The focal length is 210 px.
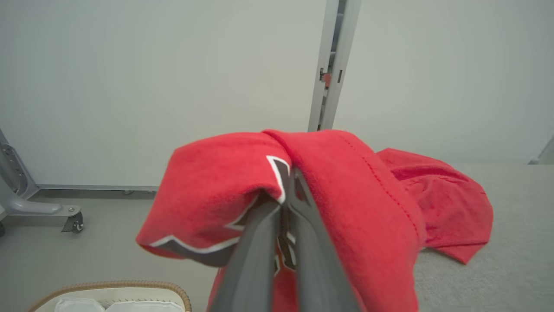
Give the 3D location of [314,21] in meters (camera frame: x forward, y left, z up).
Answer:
(0.542, -0.095, 0.390)

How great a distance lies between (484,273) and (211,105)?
67.6cm

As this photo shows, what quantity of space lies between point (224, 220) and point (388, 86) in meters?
0.717

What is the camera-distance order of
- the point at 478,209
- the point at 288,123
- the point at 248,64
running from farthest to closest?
the point at 288,123 → the point at 248,64 → the point at 478,209

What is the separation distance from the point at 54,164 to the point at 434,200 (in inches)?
41.47

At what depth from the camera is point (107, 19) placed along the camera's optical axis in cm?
48.9

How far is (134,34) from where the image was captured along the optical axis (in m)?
0.516

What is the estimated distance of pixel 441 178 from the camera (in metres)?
0.294

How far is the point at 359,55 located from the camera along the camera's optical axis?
1.934 ft

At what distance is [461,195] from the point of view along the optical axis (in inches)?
10.88

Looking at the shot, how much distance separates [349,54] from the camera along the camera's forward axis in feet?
1.930

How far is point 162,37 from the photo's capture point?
1.728 feet

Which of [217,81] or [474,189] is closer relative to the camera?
[474,189]

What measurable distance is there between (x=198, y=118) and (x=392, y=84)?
1.984 ft

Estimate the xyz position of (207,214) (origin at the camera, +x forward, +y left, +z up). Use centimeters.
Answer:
(8.7, 3.0, -1.8)

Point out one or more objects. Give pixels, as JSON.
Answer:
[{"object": "red shirt", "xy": [207, 190]}]

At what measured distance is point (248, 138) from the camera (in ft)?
0.354

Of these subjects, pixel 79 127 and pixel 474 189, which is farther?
pixel 79 127
